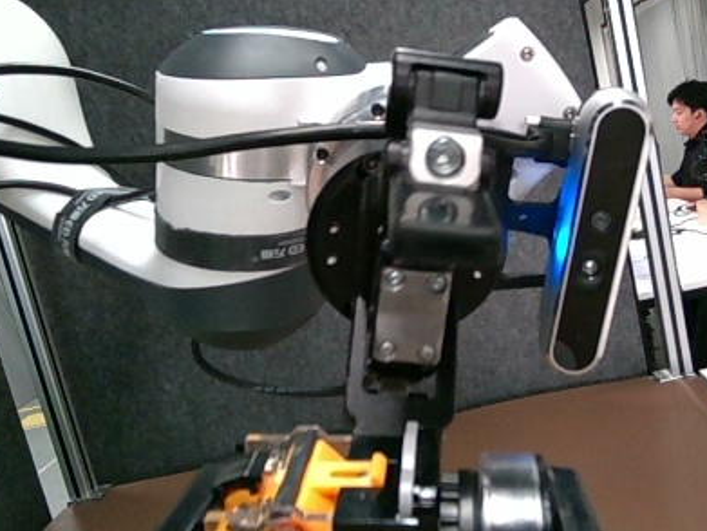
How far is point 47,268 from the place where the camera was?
142.3cm

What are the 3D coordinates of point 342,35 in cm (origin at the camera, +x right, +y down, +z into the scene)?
(-1.9, -43.5, 131.8)

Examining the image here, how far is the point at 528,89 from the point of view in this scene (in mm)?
253

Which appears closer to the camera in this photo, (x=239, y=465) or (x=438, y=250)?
(x=239, y=465)

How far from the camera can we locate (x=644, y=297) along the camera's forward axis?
1.287 m

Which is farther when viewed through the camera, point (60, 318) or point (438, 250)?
point (60, 318)

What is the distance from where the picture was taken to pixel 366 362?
9.54 inches

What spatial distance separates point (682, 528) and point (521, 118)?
0.767 m

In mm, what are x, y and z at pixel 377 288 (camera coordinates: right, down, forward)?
(8, 7, 231)

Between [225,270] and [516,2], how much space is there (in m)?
1.099

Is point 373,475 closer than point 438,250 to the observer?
Yes

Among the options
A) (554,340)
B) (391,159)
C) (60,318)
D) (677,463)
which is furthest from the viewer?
(60,318)

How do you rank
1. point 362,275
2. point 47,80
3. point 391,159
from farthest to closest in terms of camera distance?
1. point 47,80
2. point 362,275
3. point 391,159

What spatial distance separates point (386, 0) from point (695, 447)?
942 millimetres

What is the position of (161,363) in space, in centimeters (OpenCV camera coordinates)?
(-36.9, 19.1, 142.5)

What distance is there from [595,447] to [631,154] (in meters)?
0.965

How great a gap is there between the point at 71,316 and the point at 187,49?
1.207 metres

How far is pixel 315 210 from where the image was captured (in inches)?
10.73

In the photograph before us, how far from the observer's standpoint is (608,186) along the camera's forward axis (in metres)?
0.221

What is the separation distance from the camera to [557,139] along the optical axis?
236 mm

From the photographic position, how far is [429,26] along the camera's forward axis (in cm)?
129.4

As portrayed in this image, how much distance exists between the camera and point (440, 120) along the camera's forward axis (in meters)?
0.214

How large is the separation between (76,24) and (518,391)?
3.580ft
